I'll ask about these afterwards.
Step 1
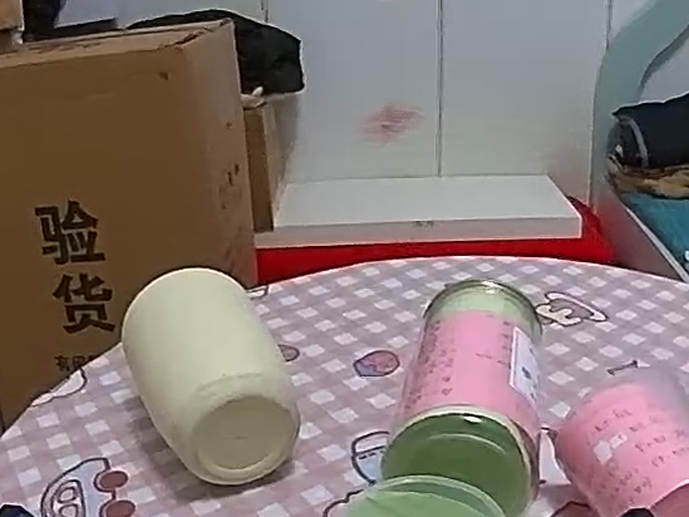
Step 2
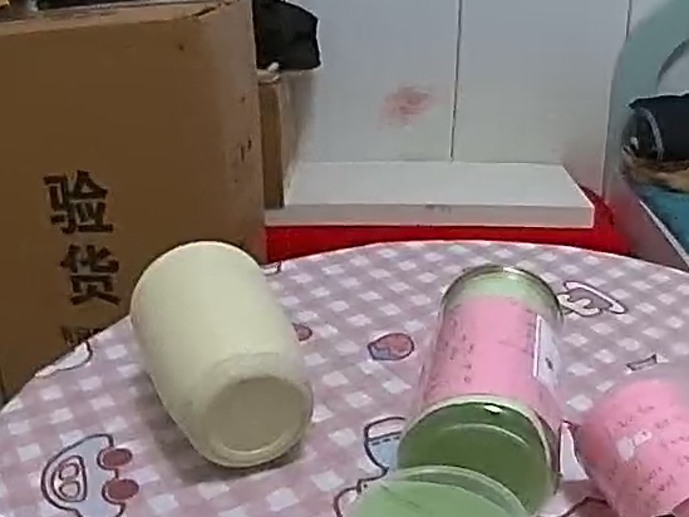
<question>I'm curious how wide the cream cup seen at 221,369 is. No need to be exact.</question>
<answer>The span of the cream cup seen at 221,369 from edge to edge is 7 centimetres.</answer>
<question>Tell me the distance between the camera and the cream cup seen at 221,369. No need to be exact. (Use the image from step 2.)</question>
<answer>The estimated depth of the cream cup seen at 221,369 from the camera is 33 centimetres.</answer>
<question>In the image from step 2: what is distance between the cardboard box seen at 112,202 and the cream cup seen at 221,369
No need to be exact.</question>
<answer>In the real scene, the cardboard box seen at 112,202 and the cream cup seen at 221,369 are separated by 85 centimetres, point to point.</answer>
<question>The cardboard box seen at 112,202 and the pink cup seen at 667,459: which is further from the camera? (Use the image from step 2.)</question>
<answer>Comparing the pink cup seen at 667,459 and the cardboard box seen at 112,202, the more distant object is the cardboard box.</answer>
